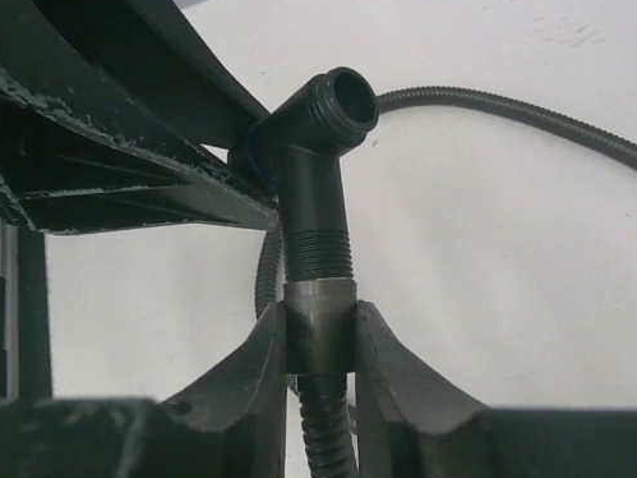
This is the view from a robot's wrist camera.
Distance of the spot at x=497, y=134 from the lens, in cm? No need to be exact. 37 cm
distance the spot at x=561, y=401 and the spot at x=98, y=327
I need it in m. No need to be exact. 0.30 m
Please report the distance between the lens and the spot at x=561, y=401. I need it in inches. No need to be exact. 10 in
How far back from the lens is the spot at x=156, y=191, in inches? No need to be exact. 6 in
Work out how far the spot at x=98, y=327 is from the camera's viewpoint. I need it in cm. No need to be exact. 35 cm
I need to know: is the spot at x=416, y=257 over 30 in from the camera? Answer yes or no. no
